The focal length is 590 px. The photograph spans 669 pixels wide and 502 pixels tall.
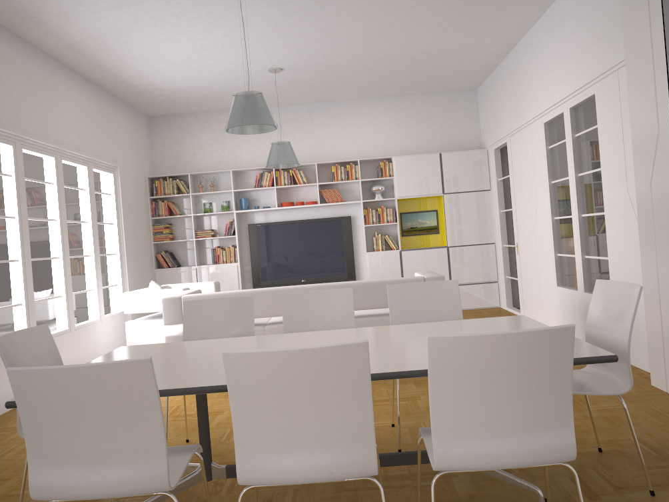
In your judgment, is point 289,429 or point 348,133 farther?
point 348,133

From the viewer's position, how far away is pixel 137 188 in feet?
29.0

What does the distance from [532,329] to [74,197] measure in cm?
623

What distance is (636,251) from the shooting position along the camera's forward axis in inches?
187

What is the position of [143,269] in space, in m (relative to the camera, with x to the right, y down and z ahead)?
(-2.85, 0.27, 8.83)

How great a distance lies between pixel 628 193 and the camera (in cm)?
481

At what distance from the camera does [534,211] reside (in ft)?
23.7

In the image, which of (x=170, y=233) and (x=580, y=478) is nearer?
(x=580, y=478)

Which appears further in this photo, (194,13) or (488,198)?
(488,198)

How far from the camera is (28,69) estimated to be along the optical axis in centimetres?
590

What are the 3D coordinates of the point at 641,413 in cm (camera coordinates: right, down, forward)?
(195, 103, 378)

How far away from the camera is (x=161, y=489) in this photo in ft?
6.56

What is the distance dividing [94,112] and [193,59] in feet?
5.14

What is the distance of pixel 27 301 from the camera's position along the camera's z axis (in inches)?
221

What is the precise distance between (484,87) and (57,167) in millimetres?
6156

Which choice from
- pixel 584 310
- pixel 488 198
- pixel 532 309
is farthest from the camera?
pixel 488 198

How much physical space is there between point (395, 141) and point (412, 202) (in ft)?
3.38

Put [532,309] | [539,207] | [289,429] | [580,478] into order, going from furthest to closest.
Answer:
[532,309], [539,207], [580,478], [289,429]

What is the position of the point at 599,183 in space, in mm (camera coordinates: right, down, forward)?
(2441, -621, 5428)

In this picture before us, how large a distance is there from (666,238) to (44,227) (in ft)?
18.5

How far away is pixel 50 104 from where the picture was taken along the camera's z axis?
632 centimetres

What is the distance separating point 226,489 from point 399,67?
6.24 m

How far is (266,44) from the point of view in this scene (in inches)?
259
